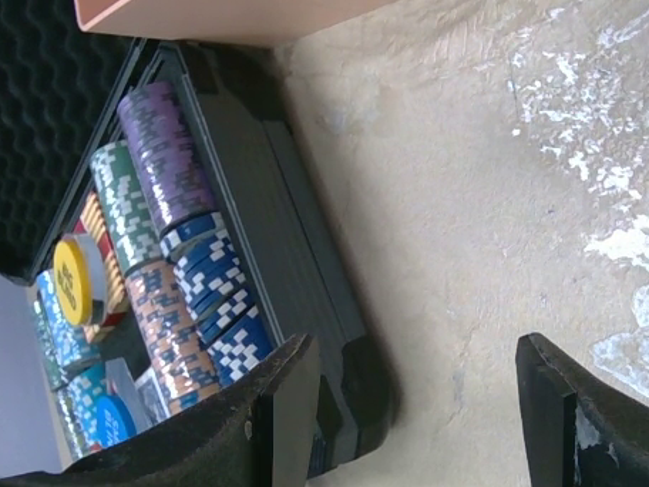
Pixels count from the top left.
1. Which is nearer in depth, pixel 192,356 or pixel 635,232?
pixel 635,232
2. Depth order question: does pixel 299,200 come after pixel 605,77 going away from the camera?
yep
3. Is pixel 508,341 more in the foreground than pixel 352,315?
yep
4. If I'm looking through this camera, how far away is pixel 457,123 (inches)? Round it.
about 9 inches
5. Taking depth into account, what's the distance between pixel 299,200 and pixel 635,232 (inches)? Round it.
about 6 inches
6. Roughly how far is pixel 605,77 from pixel 192,356 in the actual scene (inches)? Round it.
about 9 inches
